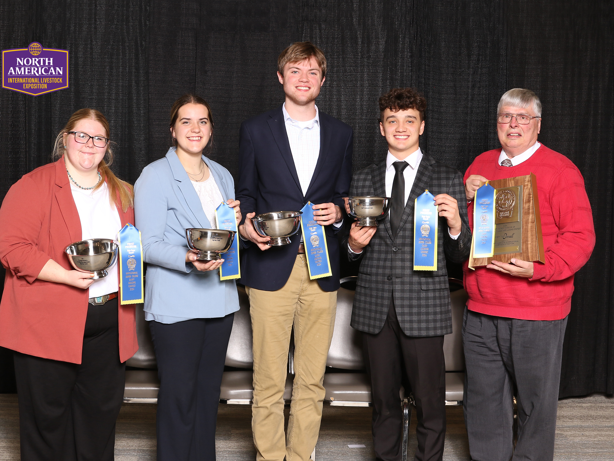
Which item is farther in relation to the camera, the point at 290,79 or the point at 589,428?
the point at 589,428

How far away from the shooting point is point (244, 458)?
268cm

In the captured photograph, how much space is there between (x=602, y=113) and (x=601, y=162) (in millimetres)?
341

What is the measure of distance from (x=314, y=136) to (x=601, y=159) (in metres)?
2.38

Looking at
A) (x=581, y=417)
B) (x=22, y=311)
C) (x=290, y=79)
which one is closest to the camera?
(x=22, y=311)

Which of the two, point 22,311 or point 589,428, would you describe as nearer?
point 22,311

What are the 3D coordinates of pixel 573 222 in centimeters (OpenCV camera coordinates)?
(117, -4, 228)

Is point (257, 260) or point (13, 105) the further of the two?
point (13, 105)

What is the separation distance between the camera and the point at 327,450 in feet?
9.23

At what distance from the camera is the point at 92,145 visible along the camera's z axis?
198 centimetres

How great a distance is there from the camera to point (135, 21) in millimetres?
3396

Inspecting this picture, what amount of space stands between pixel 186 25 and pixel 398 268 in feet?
7.26

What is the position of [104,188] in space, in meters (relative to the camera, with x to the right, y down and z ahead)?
(-0.83, -0.17, 2.06)

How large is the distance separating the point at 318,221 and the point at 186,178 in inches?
23.3

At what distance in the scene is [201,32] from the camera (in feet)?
10.9

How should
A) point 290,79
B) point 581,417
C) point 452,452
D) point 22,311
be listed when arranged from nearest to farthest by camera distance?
point 22,311 → point 290,79 → point 452,452 → point 581,417

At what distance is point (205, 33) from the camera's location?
3336mm

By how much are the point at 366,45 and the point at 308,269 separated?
1.83m

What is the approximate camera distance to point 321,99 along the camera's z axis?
3.42 m

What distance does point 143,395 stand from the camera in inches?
100

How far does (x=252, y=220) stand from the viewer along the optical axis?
2.17m

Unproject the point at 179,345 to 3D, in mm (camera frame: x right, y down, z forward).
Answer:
(-524, 472, 2081)

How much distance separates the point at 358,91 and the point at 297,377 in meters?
1.96
